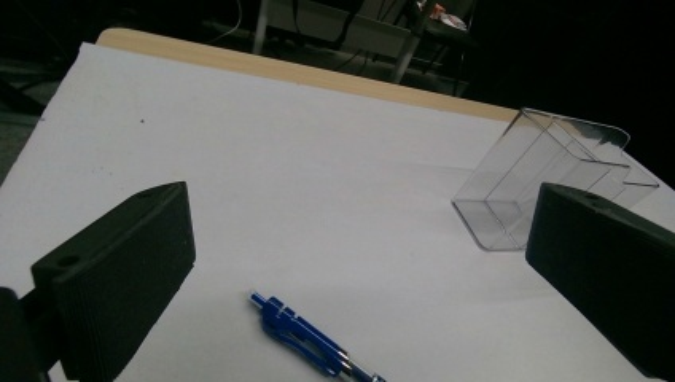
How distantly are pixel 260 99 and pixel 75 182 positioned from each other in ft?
0.583

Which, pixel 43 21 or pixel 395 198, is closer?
pixel 395 198

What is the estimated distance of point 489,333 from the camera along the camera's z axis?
22.8 centimetres

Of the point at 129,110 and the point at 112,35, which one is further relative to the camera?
the point at 112,35

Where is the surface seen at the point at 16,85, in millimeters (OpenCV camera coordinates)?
(-1045, -346, 1118)

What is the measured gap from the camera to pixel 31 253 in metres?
0.171

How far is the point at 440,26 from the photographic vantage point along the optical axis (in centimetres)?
188.1

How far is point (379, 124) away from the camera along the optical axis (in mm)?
381

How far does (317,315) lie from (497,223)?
165 mm

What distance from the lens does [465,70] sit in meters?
2.189

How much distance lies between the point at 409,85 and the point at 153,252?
2266 mm

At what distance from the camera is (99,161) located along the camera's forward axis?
22.5 cm

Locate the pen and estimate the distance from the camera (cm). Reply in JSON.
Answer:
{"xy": [314, 338], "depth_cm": 17.8}

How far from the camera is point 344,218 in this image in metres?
0.261

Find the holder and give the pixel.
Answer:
(550, 180)

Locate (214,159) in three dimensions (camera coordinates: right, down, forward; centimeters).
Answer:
(-9.3, -2.4, 26.0)

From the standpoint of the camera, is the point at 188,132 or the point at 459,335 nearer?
the point at 459,335

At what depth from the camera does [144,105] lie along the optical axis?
27.9 cm

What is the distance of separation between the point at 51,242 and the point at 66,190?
0.038m
